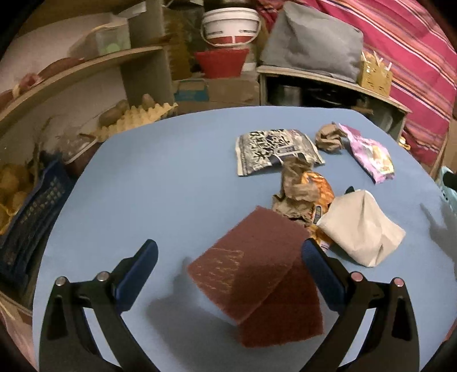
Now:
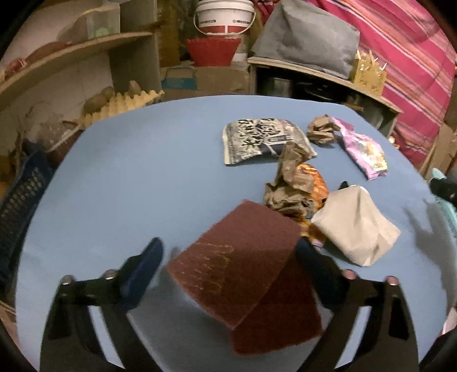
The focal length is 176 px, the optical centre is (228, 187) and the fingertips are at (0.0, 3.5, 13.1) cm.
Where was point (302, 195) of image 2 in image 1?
[306, 204]
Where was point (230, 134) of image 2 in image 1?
[243, 146]
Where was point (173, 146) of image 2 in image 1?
[188, 159]
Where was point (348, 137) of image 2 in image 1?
[355, 142]
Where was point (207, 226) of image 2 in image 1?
[223, 233]
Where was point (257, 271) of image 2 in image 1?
[264, 273]
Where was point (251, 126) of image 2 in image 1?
[261, 137]
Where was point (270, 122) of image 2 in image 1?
[280, 133]
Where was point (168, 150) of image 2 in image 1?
[184, 162]
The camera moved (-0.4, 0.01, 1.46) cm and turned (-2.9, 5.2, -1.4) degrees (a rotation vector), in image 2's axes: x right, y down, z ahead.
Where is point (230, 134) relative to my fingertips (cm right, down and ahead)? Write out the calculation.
In image 1: (243, 146)
Lens distortion: small
With the camera's turn undone = (243, 146) rotated by (2.9, -5.2, 1.4) degrees = (228, 137)
Shift in y = 137 − 134 = 3 px, too small to triangulate
Depth ≈ 22.9 cm
Right of the camera ≈ 0.3 cm
Down from the camera ≈ -7.1 cm
Offset = (right, down, depth) − fingertips = (0.3, -7.1, 22.9) − (0.0, 3.5, 13.1) = (0.3, -10.6, 9.8) cm
Between the fingers? no
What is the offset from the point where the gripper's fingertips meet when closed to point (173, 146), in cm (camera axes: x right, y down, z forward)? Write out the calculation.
In image 1: (188, 159)
Lens distortion: small
With the camera's turn undone = (188, 159) rotated by (2.9, -5.2, 1.4) degrees = (171, 148)
Shift in x = 171 − 173 = -2 px, too small to triangulate
Depth ≈ 22.6 cm
Right of the camera ≈ -7.5 cm
Down from the camera ≈ -5.6 cm
Offset = (right, down, depth) − fingertips = (-7.5, -5.6, 22.6) − (0.0, 3.5, 13.1) = (-7.5, -9.1, 9.5) cm
Between the fingers? no
